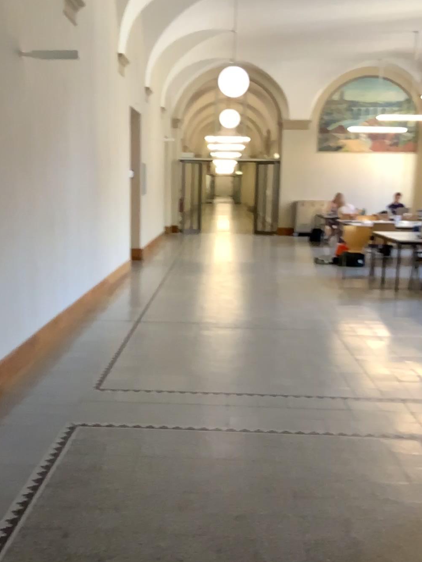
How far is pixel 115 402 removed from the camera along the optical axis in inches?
177

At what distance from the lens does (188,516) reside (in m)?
2.99

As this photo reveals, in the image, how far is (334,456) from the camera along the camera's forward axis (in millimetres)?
3715

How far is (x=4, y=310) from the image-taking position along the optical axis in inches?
189

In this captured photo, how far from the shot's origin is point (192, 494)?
10.5 feet

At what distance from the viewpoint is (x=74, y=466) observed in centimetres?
348

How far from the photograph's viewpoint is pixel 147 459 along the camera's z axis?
360 centimetres

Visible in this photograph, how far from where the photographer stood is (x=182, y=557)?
2.66 meters

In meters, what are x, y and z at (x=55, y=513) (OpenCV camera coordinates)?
(-0.69, 1.03, 2.97)

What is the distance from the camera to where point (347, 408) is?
4498mm

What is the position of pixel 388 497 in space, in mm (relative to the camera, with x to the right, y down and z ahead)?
(840, 1026, 3237)

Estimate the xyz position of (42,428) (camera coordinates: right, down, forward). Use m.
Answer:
(-0.99, 0.87, 3.99)
